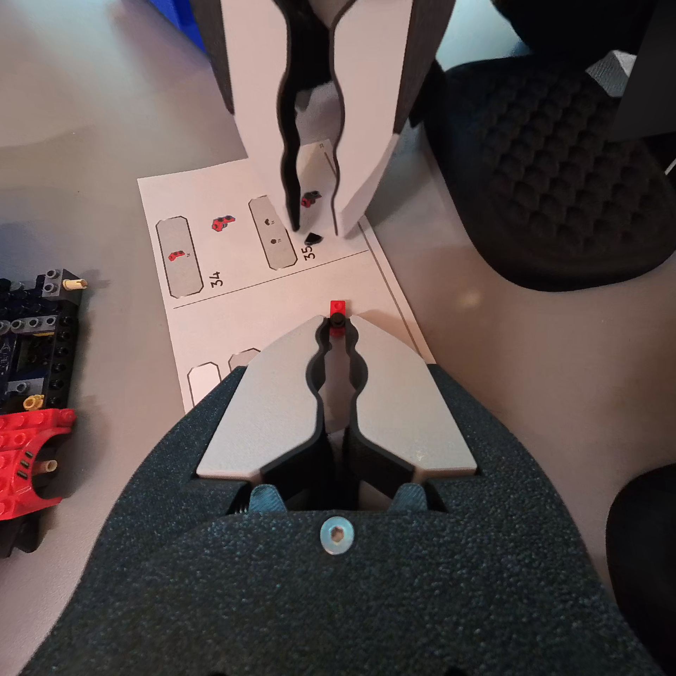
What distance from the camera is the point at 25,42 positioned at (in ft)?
0.736

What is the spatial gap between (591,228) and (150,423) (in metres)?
0.257

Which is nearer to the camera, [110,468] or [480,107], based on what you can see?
[110,468]

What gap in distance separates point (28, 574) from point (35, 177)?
0.727ft

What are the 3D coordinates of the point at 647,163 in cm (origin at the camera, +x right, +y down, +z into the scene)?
(19.0, -10.7, 17.4)

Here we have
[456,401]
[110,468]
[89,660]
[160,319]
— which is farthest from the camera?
[160,319]

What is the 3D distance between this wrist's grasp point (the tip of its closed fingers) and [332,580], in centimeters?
11.0

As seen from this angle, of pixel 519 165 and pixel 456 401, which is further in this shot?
pixel 519 165

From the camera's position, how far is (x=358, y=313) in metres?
0.159

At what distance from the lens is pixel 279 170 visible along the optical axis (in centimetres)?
13.5

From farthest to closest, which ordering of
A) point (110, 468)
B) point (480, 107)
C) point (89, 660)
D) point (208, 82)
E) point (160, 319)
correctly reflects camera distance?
point (208, 82), point (480, 107), point (160, 319), point (110, 468), point (89, 660)

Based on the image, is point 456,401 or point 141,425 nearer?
point 456,401

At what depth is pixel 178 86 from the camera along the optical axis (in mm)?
213

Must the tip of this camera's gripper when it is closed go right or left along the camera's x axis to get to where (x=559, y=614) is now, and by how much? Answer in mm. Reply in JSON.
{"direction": "right", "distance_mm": 32}

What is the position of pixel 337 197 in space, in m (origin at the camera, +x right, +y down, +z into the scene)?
(0.000, -0.069, 0.138)

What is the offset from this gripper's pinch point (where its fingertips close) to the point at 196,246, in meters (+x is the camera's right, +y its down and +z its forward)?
(-0.085, -0.046, 0.025)

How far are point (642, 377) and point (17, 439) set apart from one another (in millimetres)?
295

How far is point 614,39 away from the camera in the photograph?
7.58 inches

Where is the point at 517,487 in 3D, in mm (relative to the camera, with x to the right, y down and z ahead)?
(38, 32, 60)

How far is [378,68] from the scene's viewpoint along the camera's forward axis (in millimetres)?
105

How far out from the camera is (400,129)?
0.116 meters

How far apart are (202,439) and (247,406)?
0.54 inches

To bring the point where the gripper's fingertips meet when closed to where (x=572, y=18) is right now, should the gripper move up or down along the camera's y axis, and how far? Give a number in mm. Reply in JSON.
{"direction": "up", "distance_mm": 205}

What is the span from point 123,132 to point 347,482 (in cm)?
26.8

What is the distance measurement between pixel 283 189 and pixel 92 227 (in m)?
0.126

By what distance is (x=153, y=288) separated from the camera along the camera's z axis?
16.1cm

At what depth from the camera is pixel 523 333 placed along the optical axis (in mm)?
158
